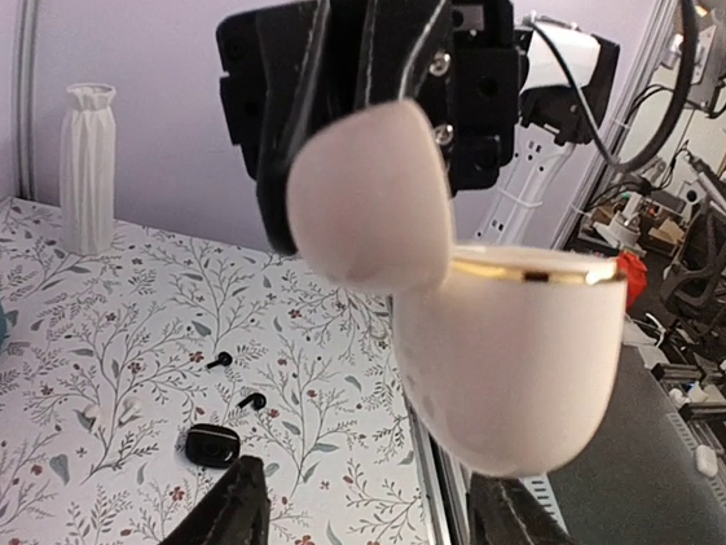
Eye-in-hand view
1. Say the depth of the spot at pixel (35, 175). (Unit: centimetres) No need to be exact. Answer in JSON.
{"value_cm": 65}
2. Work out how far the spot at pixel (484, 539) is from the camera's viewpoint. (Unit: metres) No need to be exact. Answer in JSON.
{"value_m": 0.09}
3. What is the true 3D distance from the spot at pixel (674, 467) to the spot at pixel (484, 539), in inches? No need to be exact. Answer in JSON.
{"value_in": 26}
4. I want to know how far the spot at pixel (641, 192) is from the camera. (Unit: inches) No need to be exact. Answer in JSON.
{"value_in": 28}
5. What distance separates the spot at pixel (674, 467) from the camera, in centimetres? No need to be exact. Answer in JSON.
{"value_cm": 52}
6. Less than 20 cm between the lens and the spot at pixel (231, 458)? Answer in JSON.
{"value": false}
